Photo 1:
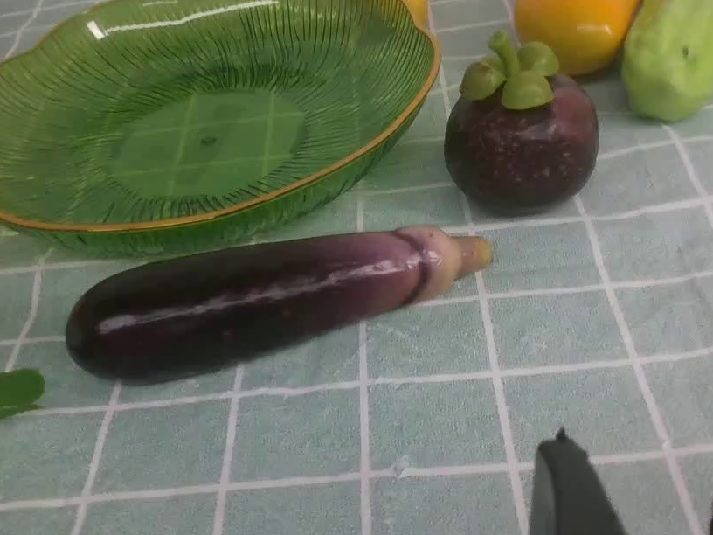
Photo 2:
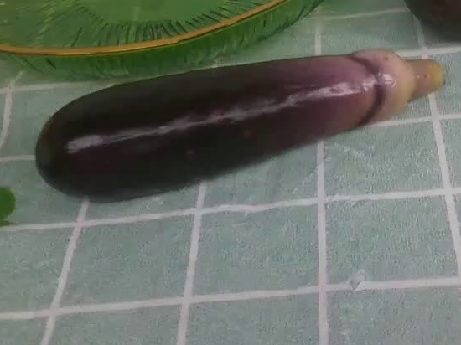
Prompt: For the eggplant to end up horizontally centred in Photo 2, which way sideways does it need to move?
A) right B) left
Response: A)

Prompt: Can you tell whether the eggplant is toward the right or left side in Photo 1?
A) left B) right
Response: A)

